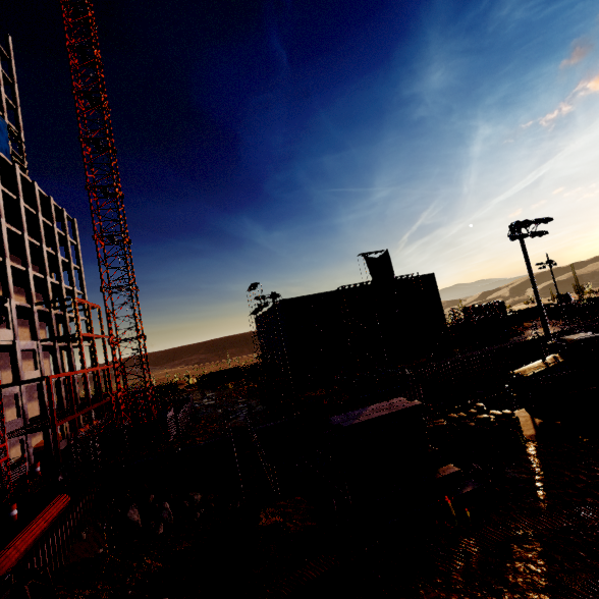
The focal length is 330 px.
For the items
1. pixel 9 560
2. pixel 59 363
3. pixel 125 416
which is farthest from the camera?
pixel 59 363

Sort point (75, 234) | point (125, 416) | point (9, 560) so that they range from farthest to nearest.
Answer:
1. point (75, 234)
2. point (125, 416)
3. point (9, 560)

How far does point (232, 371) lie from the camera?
65.8 metres

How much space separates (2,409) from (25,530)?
10.6 metres

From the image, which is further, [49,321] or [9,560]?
[49,321]

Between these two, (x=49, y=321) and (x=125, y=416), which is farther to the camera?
(x=49, y=321)

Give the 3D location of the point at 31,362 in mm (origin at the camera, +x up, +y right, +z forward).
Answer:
(-7669, -32844, 40178)

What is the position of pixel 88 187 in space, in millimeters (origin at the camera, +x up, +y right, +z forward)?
(10660, -20131, 31153)

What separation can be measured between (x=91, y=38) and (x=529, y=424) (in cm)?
4994

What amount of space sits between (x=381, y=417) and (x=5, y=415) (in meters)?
39.7

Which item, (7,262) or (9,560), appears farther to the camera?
(7,262)

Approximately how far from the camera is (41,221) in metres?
39.9

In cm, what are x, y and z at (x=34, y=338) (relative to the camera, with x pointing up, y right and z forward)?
(-410, -2775, 3432)

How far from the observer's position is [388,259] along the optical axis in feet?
148

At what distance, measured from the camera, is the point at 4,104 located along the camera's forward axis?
145ft

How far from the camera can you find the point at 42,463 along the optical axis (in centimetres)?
3097

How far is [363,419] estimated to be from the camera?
14412mm

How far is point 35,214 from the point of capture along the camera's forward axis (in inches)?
1556

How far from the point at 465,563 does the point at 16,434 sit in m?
32.7

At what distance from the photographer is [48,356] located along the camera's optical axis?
44559 mm

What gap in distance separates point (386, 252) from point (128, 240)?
32.1 meters

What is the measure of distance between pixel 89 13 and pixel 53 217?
939 inches

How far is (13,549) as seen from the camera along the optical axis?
14405 millimetres
